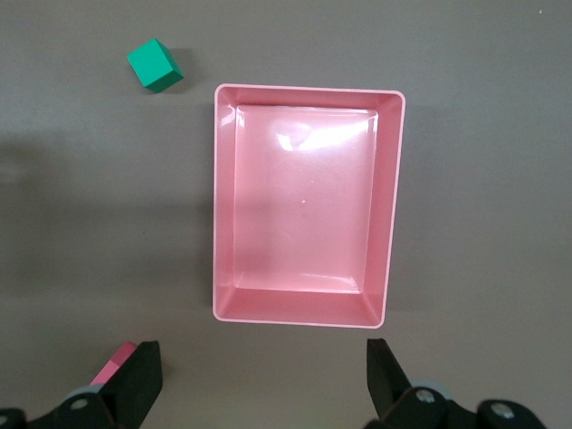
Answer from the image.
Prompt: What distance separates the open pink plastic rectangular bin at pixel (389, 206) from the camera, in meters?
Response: 0.474 meters.

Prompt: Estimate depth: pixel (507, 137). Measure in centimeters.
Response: 53.4 centimeters.

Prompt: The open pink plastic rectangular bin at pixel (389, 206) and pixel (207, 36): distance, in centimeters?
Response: 36.7 centimeters.

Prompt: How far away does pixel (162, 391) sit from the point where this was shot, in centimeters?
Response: 63.2 centimeters.

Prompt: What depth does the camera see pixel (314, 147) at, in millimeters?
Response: 547 millimeters.

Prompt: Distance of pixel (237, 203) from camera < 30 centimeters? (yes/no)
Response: No.

